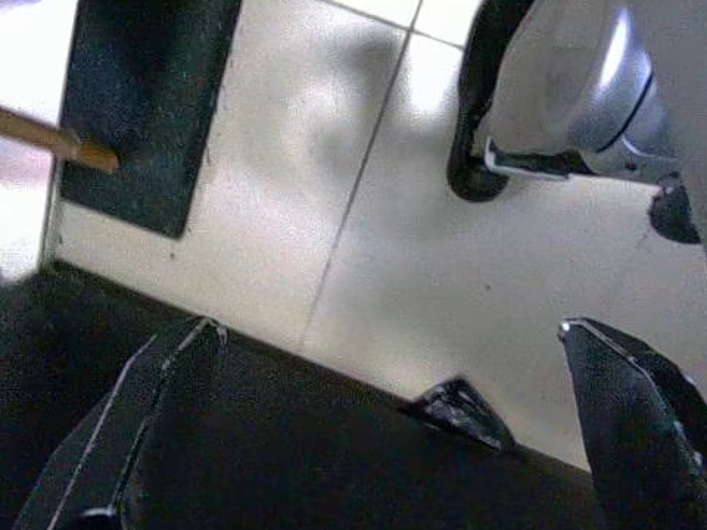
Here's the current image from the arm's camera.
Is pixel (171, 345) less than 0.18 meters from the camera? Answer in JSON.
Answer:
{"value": true}
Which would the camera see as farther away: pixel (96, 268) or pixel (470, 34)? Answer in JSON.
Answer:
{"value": "pixel (96, 268)"}
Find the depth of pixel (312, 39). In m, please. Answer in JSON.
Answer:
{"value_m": 0.567}
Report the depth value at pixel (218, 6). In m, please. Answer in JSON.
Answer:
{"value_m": 0.554}
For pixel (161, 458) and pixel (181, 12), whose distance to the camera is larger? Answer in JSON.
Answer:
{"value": "pixel (181, 12)"}
